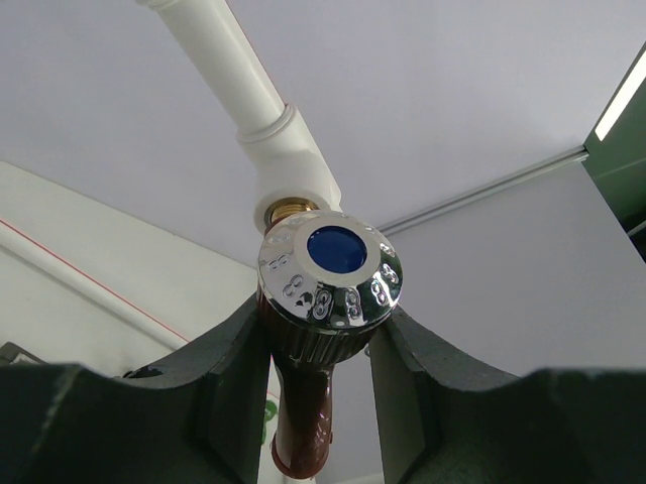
pixel (578, 172) depth from viewpoint - 1.025 m
greater camera distance (pixel (81, 301), pixel (18, 350)) - Pixel (81, 301)
pixel (404, 262) depth (from camera) - 1.111 m
